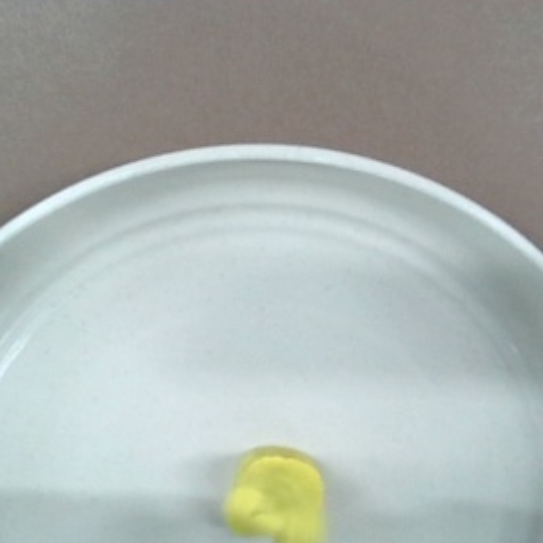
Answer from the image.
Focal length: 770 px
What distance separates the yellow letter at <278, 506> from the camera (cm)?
20.3 cm
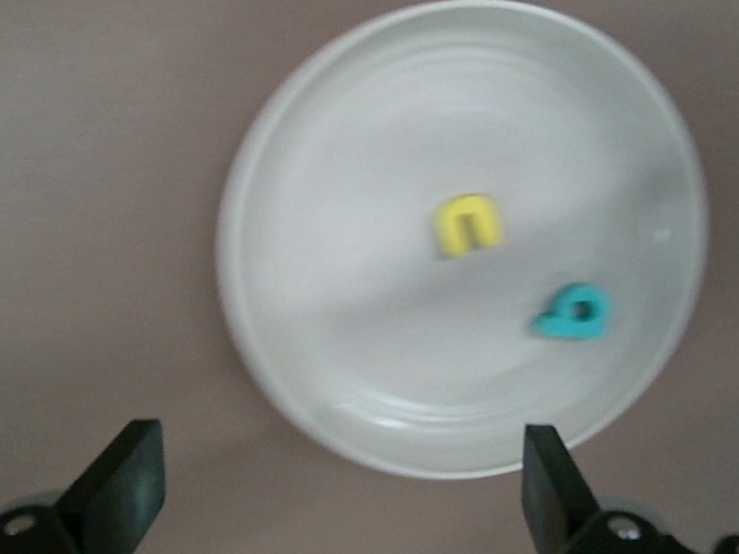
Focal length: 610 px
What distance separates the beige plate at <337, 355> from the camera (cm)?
26.6 cm
